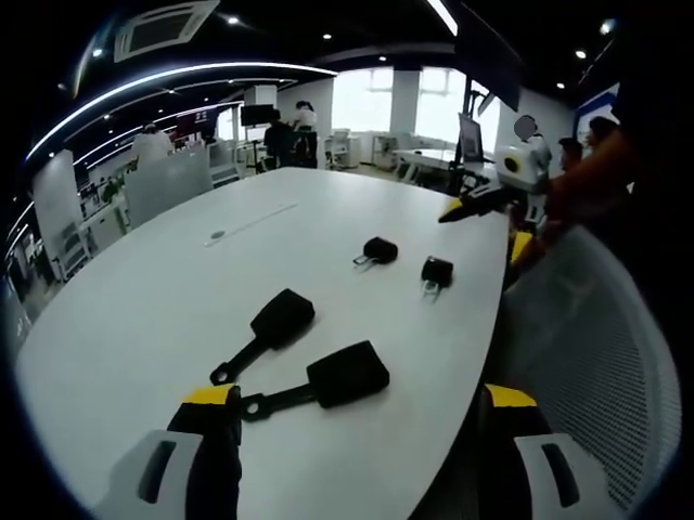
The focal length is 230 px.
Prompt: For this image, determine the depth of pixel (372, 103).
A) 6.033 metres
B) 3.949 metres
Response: B

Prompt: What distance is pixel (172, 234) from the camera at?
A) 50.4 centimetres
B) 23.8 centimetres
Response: A

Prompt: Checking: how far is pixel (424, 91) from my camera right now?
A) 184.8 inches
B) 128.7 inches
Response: B

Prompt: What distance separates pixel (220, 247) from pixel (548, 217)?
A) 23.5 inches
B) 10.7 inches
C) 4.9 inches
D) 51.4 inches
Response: A

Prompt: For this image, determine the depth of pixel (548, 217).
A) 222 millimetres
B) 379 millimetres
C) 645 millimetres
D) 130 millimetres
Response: A

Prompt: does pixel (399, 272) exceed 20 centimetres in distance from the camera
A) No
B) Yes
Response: B

